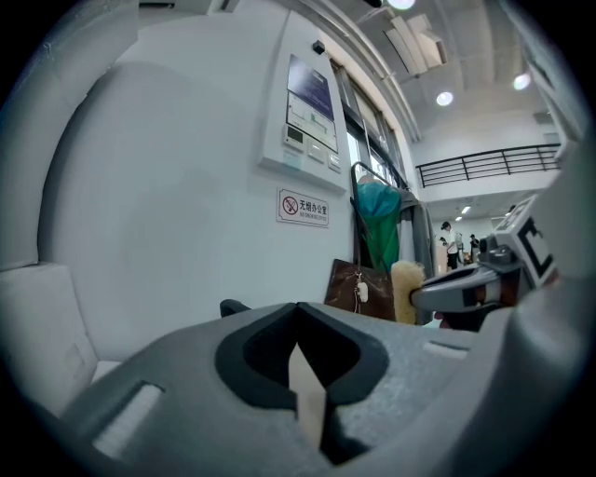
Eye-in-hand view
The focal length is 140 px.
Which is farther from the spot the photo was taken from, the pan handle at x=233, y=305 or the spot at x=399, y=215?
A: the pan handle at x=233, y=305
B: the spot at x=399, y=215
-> B
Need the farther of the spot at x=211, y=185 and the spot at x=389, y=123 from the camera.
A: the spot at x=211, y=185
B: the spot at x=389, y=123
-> B
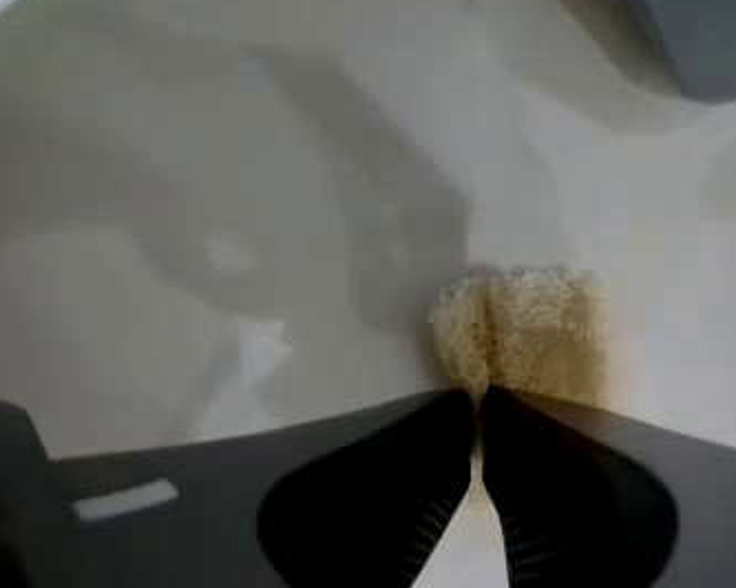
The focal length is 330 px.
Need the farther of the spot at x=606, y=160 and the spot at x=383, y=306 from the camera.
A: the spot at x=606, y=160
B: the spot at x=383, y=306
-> B
